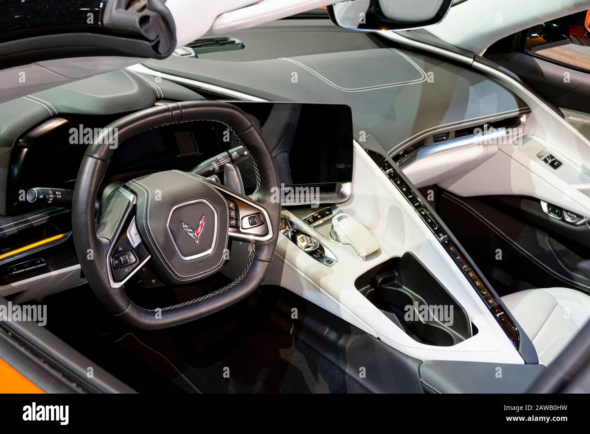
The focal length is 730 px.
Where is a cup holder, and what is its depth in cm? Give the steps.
Location: (416, 302)
Edges: (370, 270), (466, 338)
Span in the image = √((466 − 370)² + (338 − 270)²) = 118 px
Physical span ≈ 22.7 cm
Distance from the camera = focal length × physical span / span in the image = 730 × 22.7 / 118 = 140.4 cm
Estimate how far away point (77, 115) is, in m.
1.169
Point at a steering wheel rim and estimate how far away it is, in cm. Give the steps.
Location: (104, 234)
Edges: (104, 304), (243, 113)
Span in the image = √((243 − 104)² + (304 − 113)²) = 236 px
Physical span ≈ 35.0 cm
Distance from the camera = focal length × physical span / span in the image = 730 × 35.0 / 236 = 108.3 cm
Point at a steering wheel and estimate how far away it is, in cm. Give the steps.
Location: (173, 219)
Edges: (90, 283), (267, 147)
Span in the image = √((267 − 90)² + (283 − 147)²) = 223 px
Physical span ≈ 33.8 cm
Distance from the camera = focal length × physical span / span in the image = 730 × 33.8 / 223 = 110.6 cm
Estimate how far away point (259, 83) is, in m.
1.423
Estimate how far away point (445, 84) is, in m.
1.644
